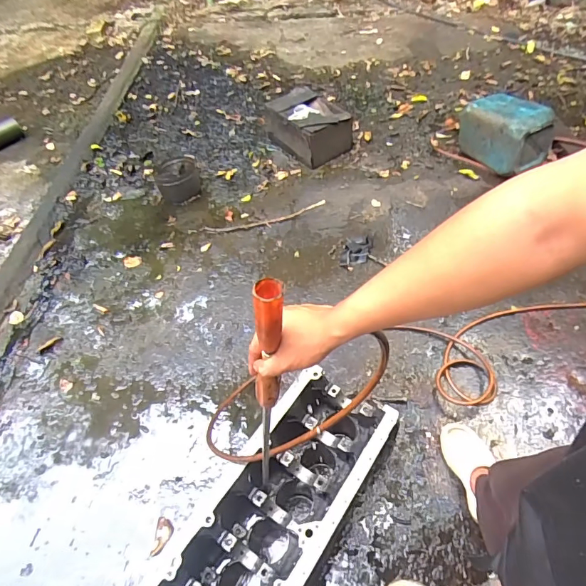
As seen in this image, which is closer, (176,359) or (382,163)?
(176,359)

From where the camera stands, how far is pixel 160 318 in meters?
1.64

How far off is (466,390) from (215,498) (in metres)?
0.85

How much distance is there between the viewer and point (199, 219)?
200.3 centimetres

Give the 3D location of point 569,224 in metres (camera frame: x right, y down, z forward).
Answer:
(0.194, -0.048, 0.282)

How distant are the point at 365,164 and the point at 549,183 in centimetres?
199.3

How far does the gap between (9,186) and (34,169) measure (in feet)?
0.55

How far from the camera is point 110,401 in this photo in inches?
56.08

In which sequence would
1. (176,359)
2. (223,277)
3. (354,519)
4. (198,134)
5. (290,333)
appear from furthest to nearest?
(198,134), (223,277), (176,359), (354,519), (290,333)

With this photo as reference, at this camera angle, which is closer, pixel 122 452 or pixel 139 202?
pixel 122 452

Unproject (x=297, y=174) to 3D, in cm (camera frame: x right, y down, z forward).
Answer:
(2.5, -62.0, 217.3)

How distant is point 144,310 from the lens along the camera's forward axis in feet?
5.44

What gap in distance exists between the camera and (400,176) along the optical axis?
2.13 meters

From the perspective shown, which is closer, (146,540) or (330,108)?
(146,540)

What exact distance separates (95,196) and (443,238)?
7.076 ft

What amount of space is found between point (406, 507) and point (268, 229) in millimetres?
1261

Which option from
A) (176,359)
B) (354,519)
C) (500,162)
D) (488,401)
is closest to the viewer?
(354,519)

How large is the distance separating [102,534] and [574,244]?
1.36 metres

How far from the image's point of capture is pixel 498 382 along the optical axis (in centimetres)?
133.1

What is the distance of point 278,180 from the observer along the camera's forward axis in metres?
2.16

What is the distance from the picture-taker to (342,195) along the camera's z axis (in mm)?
2034

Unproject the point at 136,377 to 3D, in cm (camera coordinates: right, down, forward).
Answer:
(-54.8, 29.5, 147.9)

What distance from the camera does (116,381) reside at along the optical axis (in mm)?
1475
